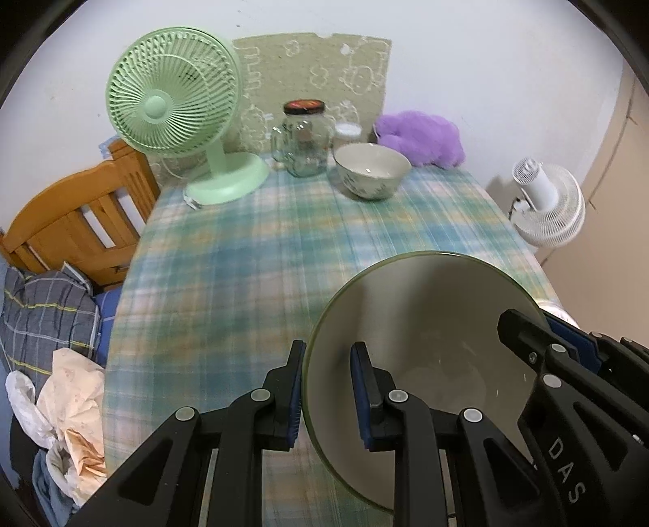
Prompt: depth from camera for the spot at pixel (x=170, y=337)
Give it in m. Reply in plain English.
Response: In this image, the depth of the spot at pixel (x=170, y=337) is roughly 0.25 metres.

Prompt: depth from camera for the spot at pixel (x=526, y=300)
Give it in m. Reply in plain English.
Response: In this image, the depth of the spot at pixel (x=526, y=300) is roughly 0.10 metres.

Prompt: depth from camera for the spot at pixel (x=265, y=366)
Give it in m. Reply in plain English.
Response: In this image, the depth of the spot at pixel (x=265, y=366) is roughly 0.24 metres.

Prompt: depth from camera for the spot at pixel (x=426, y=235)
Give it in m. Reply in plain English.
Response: In this image, the depth of the spot at pixel (x=426, y=235) is roughly 0.36 metres.

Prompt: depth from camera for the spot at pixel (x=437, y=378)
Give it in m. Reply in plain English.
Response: In this image, the depth of the spot at pixel (x=437, y=378) is roughly 0.14 metres.

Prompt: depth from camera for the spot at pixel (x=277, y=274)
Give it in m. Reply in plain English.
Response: In this image, the depth of the spot at pixel (x=277, y=274) is roughly 0.31 metres.

